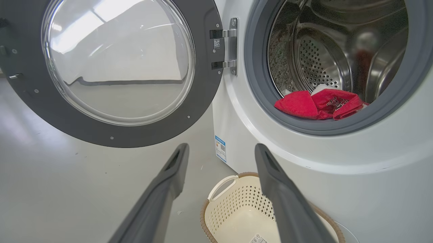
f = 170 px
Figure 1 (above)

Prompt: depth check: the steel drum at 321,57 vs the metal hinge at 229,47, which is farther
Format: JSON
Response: {"estimate": "steel drum"}

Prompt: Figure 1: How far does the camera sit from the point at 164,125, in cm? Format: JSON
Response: {"estimate_cm": 45.8}

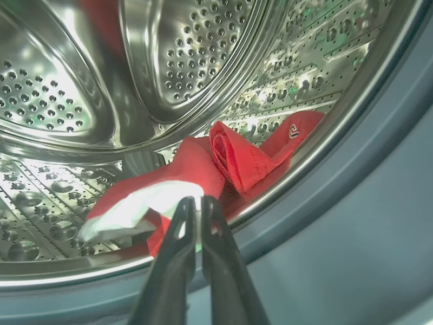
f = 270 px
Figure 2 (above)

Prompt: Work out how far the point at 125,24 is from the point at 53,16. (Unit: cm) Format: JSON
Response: {"estimate_cm": 8.3}

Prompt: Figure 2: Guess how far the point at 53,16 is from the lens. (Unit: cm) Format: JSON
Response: {"estimate_cm": 29.5}

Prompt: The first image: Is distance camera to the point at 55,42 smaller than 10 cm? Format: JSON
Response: {"estimate": false}

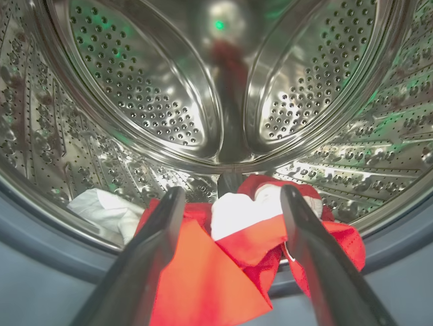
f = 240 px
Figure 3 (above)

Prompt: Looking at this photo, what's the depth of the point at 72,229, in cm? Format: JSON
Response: {"estimate_cm": 19.2}

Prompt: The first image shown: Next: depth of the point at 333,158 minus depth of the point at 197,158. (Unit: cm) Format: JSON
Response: {"estimate_cm": -44.3}

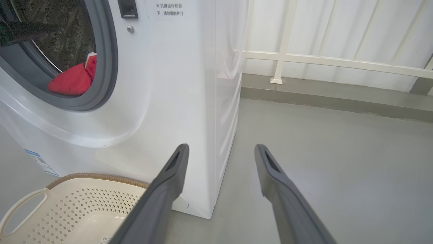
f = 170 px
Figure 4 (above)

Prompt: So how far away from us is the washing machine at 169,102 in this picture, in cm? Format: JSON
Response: {"estimate_cm": 23.4}

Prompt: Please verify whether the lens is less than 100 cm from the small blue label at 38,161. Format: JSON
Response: {"estimate": true}

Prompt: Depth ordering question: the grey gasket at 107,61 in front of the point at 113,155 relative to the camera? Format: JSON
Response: {"estimate": true}

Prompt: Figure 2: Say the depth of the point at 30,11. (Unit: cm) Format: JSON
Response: {"estimate_cm": 28.7}

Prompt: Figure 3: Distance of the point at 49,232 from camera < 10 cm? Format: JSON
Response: {"estimate": false}

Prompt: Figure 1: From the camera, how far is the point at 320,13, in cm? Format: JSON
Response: {"estimate_cm": 55.1}

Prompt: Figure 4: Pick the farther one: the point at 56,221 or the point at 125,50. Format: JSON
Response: {"estimate": "point at 56,221"}

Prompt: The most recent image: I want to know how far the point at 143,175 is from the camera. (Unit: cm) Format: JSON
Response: {"estimate_cm": 37.3}

